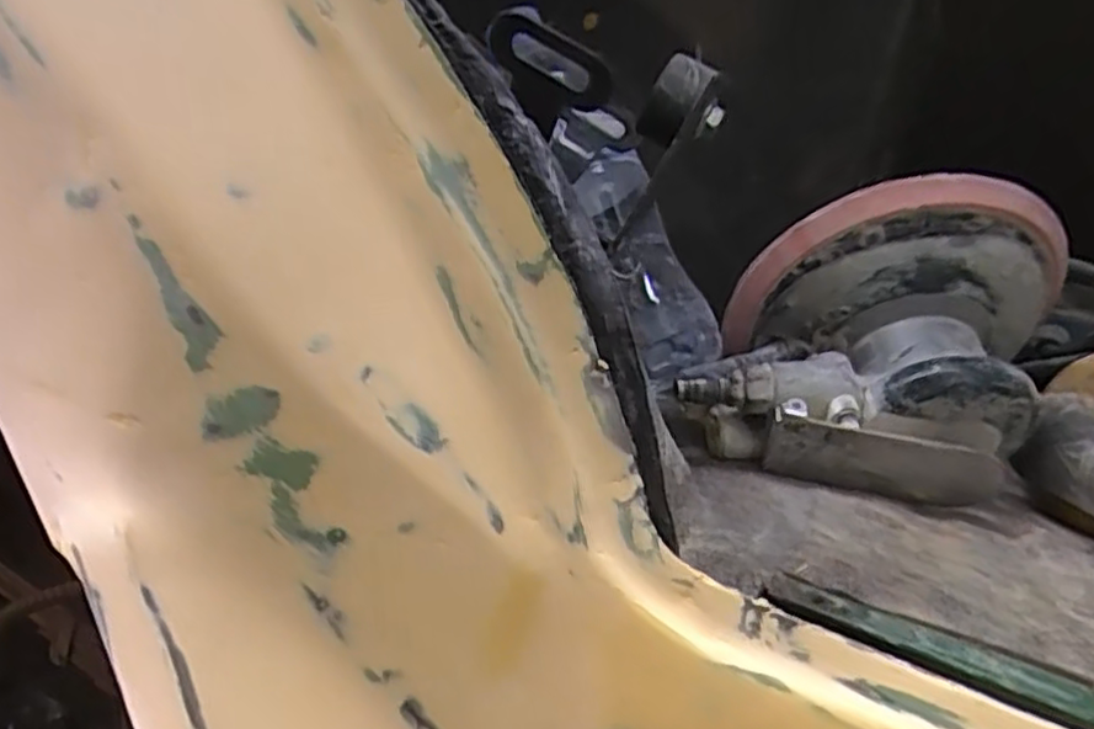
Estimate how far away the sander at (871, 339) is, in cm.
36.3
